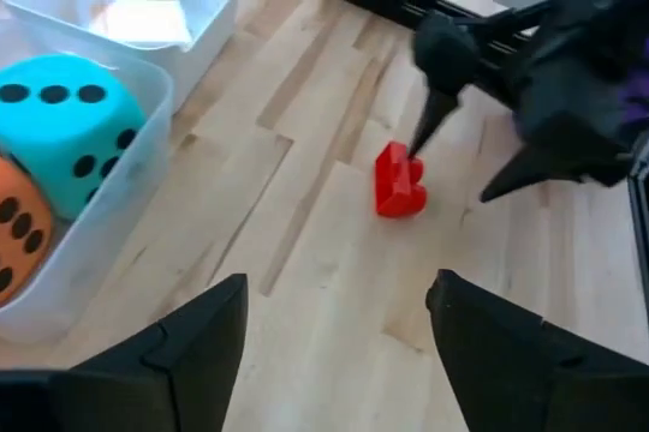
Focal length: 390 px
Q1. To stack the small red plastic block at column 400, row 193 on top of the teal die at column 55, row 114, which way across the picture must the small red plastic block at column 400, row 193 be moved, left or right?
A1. left

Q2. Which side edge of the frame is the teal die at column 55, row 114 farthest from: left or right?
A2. right

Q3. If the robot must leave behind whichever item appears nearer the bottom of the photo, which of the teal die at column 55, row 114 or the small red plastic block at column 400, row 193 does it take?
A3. the teal die

